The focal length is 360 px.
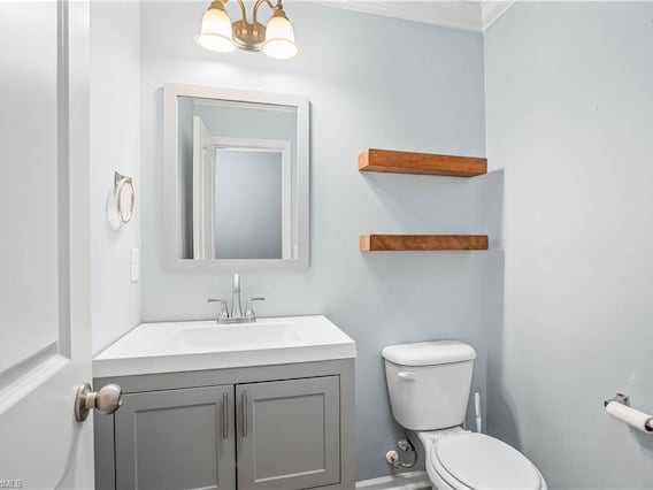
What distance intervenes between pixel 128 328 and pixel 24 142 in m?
1.11

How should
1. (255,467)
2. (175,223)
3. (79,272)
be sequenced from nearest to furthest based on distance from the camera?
(79,272), (255,467), (175,223)

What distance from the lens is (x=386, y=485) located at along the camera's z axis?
175cm

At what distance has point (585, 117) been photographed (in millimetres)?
1344

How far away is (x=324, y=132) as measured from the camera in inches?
69.0

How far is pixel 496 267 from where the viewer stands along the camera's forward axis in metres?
1.84

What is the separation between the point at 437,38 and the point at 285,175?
3.69 feet

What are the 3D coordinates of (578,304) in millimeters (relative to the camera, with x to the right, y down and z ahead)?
(988, 231, 1366)

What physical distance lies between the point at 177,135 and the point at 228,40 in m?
0.45

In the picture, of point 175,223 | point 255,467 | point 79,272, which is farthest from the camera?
point 175,223

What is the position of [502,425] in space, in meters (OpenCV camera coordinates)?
(0.90, 0.91, 1.79)

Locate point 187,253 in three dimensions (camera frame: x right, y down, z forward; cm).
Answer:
(-61, 4, 162)

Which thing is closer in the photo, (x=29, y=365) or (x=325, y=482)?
(x=29, y=365)

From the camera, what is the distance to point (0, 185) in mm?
415

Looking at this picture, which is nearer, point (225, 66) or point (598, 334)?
point (598, 334)

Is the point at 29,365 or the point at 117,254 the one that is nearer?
the point at 29,365

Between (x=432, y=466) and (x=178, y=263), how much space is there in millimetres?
1313

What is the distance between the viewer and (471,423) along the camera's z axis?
1.90 m

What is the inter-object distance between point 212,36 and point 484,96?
4.67 ft

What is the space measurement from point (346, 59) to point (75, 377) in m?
1.71

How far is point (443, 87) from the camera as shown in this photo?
74.9 inches

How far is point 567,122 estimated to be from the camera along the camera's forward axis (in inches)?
56.0

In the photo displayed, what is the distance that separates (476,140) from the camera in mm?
1945
